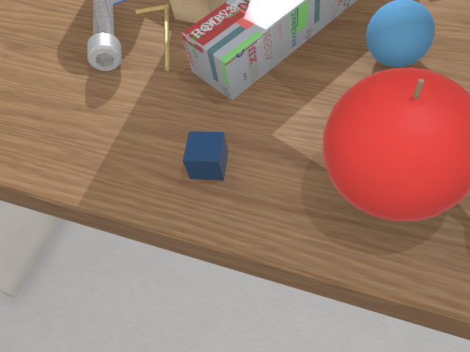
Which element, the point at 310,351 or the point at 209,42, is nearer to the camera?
the point at 209,42

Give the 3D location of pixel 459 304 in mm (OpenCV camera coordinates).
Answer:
(111, 64, 218)

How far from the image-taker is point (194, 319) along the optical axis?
85.2 centimetres

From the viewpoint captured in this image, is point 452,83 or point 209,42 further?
point 209,42

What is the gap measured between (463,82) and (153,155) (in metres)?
0.211

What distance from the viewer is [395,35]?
0.899 feet

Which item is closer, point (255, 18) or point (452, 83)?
point (452, 83)

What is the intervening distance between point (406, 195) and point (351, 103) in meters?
0.051

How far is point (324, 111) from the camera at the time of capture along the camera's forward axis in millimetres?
292

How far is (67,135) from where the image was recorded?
1.018 feet

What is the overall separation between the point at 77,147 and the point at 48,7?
17.1 centimetres

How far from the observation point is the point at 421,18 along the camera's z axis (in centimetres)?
27.2

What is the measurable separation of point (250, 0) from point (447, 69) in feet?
0.468

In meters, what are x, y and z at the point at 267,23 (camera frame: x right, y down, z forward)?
(0.022, -0.101, 0.291)

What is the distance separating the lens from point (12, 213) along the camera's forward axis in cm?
86.1

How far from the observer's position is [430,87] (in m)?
0.200

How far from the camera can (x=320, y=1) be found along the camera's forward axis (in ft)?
1.022
